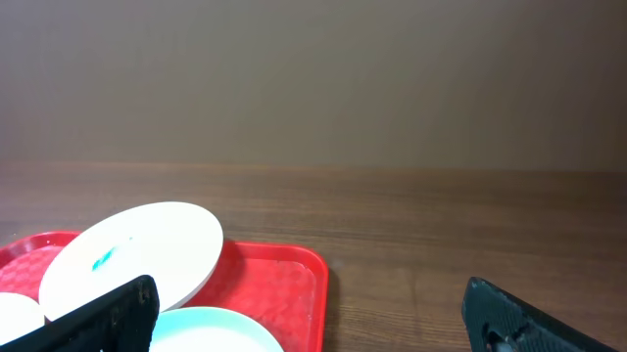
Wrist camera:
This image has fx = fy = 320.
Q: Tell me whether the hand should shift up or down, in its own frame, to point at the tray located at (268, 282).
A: down
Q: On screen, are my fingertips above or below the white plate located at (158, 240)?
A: below
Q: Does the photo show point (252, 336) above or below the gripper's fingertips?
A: below
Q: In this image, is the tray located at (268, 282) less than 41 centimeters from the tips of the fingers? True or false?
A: true
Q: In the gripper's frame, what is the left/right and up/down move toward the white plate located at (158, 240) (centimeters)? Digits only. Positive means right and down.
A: (-19.7, 17.3)
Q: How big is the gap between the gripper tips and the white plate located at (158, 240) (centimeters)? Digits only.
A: 37.0
